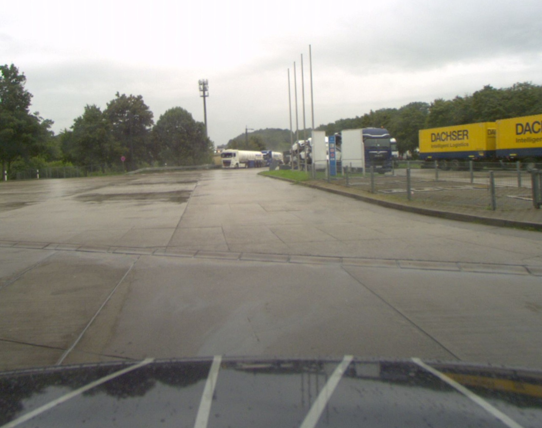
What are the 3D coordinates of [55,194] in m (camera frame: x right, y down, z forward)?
(-11.72, -0.96, 19.59)

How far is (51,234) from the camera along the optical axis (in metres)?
8.55

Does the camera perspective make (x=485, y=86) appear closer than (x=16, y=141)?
No

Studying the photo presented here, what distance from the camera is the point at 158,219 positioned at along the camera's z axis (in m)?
10.7

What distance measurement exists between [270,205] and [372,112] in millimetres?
72296

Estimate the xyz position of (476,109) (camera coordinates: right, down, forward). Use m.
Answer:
(26.48, -14.00, 53.76)

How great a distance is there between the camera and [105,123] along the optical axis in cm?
5087

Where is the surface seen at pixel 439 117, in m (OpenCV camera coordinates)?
(24.33, -14.48, 59.79)

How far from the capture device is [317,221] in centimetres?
1029

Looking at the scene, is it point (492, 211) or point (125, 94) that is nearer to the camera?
point (492, 211)

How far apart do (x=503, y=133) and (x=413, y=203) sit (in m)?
23.8

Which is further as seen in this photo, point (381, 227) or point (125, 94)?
point (125, 94)

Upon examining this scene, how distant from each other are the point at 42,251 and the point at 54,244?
581 millimetres

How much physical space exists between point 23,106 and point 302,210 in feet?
136

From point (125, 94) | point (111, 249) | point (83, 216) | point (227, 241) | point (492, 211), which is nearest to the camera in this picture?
point (111, 249)

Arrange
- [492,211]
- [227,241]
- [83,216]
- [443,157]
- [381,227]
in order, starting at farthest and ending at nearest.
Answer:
[443,157]
[83,216]
[492,211]
[381,227]
[227,241]

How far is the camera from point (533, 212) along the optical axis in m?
10.1

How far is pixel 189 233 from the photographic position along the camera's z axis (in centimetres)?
861

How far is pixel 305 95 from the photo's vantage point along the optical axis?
31249mm

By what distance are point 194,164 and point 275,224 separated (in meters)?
63.2

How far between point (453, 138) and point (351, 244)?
32.3 m

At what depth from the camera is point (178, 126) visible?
202 ft

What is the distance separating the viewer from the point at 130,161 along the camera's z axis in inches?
2233
